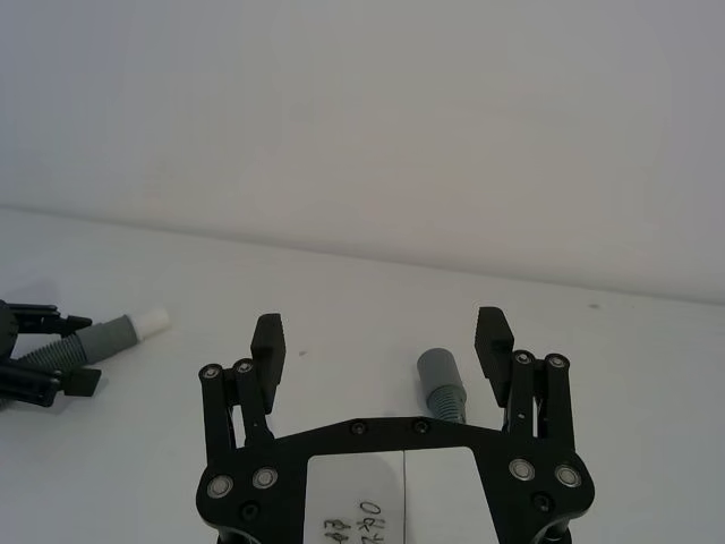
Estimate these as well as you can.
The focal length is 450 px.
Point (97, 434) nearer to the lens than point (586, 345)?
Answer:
yes
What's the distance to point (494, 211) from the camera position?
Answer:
16.4in
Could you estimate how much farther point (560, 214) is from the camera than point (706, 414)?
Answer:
3.8in
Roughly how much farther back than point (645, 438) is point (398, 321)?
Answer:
4.3in
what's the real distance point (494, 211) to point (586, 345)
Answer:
5.6in
